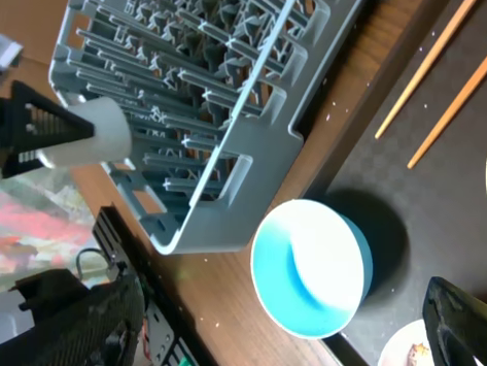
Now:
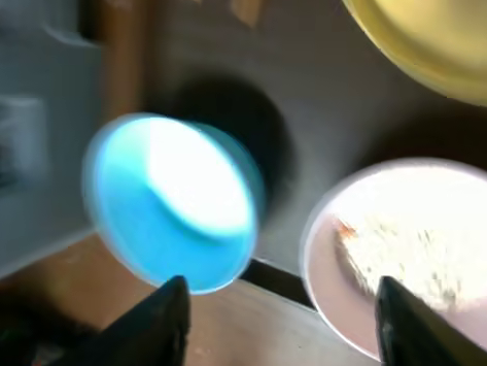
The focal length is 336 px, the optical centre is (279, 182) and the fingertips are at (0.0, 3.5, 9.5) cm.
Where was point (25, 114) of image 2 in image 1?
[242, 165]
